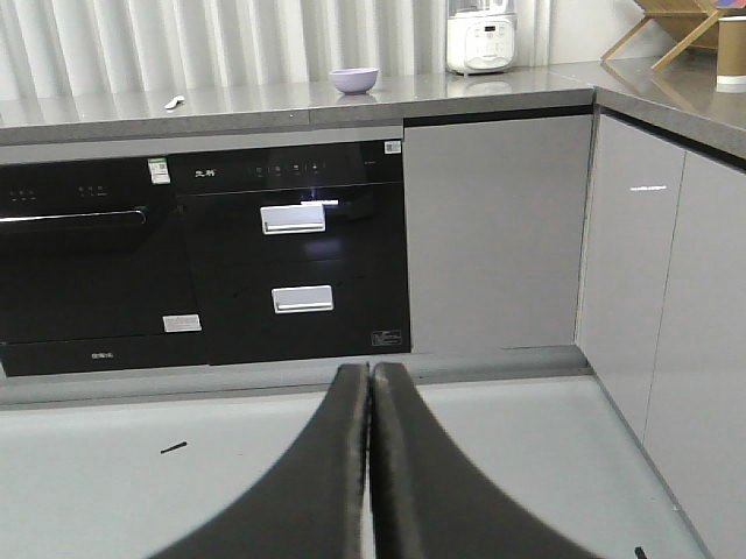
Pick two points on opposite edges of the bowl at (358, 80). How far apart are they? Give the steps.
Actual span ≈ 11.3 cm
Edges: (332, 80), (375, 80)
Span in the image = 375 - 332 = 43 px
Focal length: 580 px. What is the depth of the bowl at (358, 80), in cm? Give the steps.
Depth = focal length × actual span / span in the image = 580 × 11.3 / 43 = 152.4 cm
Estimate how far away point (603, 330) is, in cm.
143.0
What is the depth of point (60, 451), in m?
1.54
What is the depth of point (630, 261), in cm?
125.2
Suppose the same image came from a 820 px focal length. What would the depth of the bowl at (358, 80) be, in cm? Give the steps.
Depth = focal length × actual span / span in the image = 820 × 11.3 / 43 = 215.5 cm
